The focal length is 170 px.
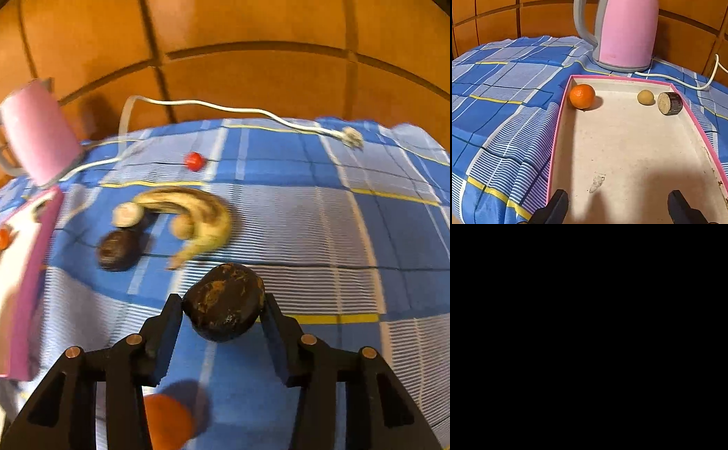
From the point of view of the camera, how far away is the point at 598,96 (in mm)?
293

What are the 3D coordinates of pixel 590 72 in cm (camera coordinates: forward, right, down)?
(37.2, -0.2, -8.7)

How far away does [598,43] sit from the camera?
0.364m

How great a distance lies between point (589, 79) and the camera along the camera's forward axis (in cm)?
29.7

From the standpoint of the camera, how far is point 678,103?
246 mm

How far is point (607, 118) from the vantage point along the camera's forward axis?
0.815ft

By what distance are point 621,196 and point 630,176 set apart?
2.7 centimetres

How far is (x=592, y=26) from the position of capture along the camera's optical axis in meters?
0.536

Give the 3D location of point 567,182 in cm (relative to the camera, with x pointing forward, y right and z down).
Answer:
(16.6, -2.5, 7.2)

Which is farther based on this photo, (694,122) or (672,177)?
(694,122)

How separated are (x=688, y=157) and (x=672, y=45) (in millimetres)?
406

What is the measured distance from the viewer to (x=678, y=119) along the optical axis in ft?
0.829

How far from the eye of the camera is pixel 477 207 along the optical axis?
0.457 feet

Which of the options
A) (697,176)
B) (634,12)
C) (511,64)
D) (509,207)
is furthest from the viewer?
(511,64)

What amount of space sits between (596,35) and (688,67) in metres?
0.325

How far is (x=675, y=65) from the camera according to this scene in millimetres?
464

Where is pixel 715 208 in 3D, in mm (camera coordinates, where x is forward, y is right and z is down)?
(131, 141, 105)

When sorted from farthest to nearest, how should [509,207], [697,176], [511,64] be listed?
[511,64] > [697,176] > [509,207]

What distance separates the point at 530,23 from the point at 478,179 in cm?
67.0

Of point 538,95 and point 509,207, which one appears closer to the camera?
point 509,207

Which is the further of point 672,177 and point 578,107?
point 578,107

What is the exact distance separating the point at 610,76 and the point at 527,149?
0.182 m

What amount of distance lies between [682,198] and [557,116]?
18.4 cm
